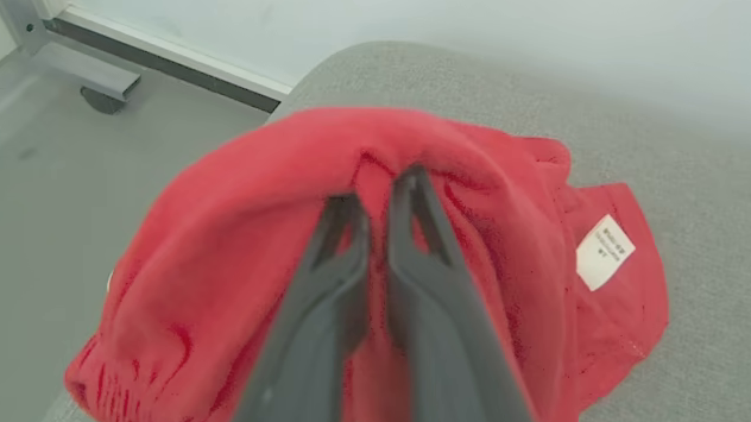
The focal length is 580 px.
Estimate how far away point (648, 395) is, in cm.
31.9
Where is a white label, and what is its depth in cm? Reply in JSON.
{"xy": [604, 249], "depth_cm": 29.9}
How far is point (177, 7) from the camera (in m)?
0.818
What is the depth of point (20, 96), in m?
0.981
